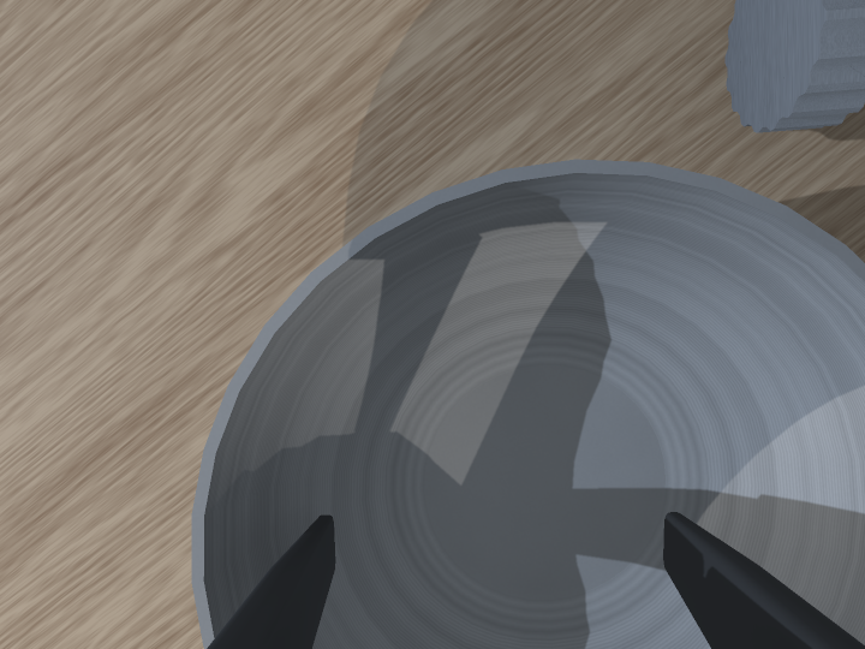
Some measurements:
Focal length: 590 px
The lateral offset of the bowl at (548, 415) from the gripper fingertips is 1.8 cm right.
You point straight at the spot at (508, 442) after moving 0.6 cm right and 2.0 cm up.
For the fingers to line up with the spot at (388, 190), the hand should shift 3.3 cm left.
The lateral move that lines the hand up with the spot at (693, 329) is 5.9 cm right.
